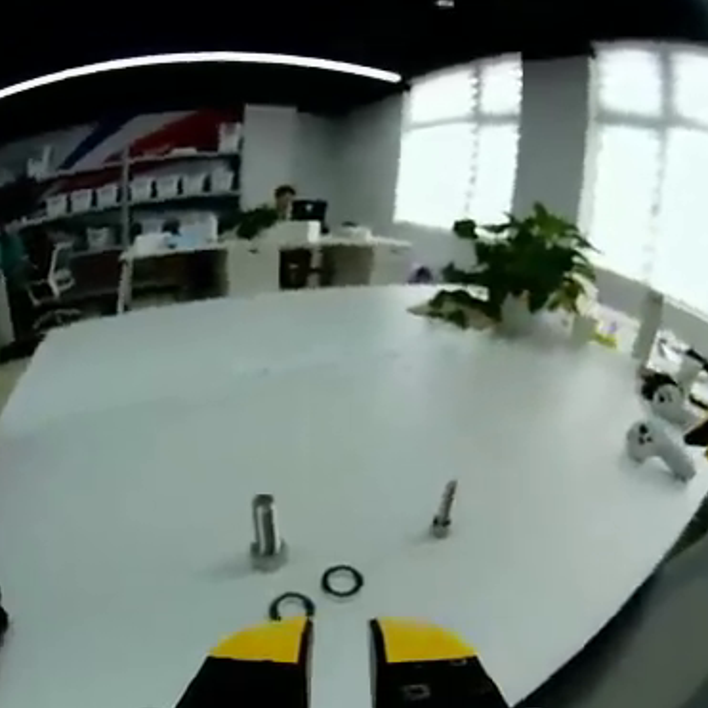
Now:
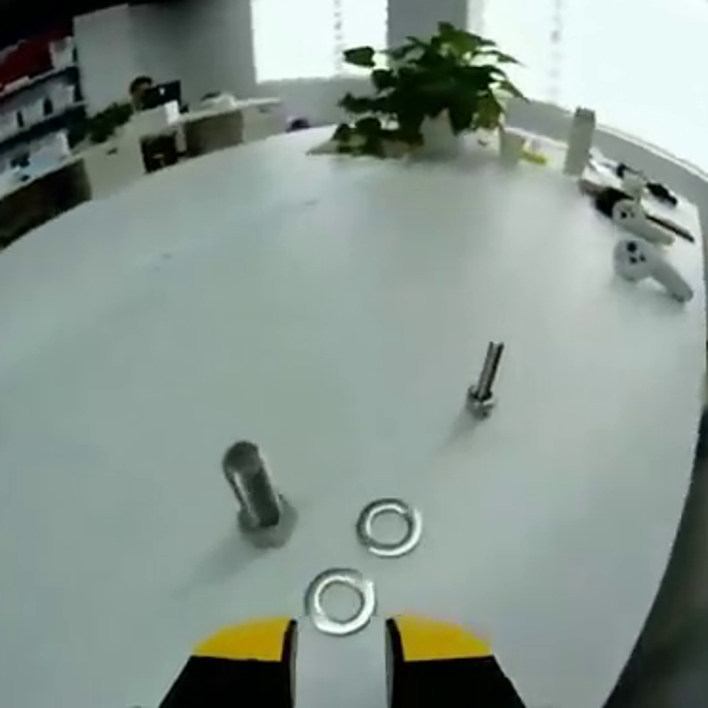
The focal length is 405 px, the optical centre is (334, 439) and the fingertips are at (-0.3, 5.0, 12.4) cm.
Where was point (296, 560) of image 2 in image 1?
[277, 583]
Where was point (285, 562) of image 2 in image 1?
[269, 582]
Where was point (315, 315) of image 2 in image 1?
[357, 444]
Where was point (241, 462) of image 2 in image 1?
[264, 506]
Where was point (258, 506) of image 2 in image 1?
[266, 541]
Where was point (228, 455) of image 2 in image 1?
[256, 499]
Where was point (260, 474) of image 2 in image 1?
[270, 513]
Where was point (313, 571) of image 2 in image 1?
[283, 591]
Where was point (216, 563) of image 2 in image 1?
[223, 568]
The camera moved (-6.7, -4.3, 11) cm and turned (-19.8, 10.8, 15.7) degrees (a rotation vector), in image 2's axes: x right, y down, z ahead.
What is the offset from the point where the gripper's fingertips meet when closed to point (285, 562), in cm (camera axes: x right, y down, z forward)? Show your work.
Match in image 1: (269, 582)
Lens distortion: small
Without the rotation = (269, 582) rotated by (19.8, -10.8, -15.7) degrees = (217, 463)
Disparity in y = 463 − 562 = -99 px
Pixels from centre = 463 − 439 = 24 px
Depth = (focal length × move down − pixels from centre × move ahead) ÷ disparity = (405 × (-4.3) − 24 × 11) ÷ (-99) = (-1741.5 − 264) ÷ (-99) = -2005.5 ÷ (-99) = 20.3 cm
Right of the camera ≈ -2.5 cm
Down from the camera ≈ 6.3 cm
From the fingertips = (right, down, depth) − fingertips = (-2.5, 6.3, 20.3) − (-0.3, 5.0, 12.4) = (-2.2, 1.3, 7.9) cm
Is that point where the fingertips would close? no
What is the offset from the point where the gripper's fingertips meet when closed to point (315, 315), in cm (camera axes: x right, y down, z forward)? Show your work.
Match in image 1: (357, 444)
Lens distortion: small
Without the rotation = (357, 444) rotated by (19.8, -10.8, -15.7) degrees = (260, 304)
Disparity in x = 260 − 315 = -55 px
Pixels from centre = 260 − 334 = -74 px
Depth = (focal length × move right − pixels from centre × move ahead) ÷ disparity = (405 × (-6.7) − (-74) × 11) ÷ (-55) = (-2713.5 − (-814)) ÷ (-55) = -1899.5 ÷ (-55) = 34.5 cm
Right of the camera ≈ -1.6 cm
Down from the camera ≈ -10.9 cm
From the fingertips = (right, down, depth) − fingertips = (-1.6, -10.9, 34.5) − (-0.3, 5.0, 12.4) = (-1.3, -15.9, 22.1) cm
Is that point where the fingertips would close? no
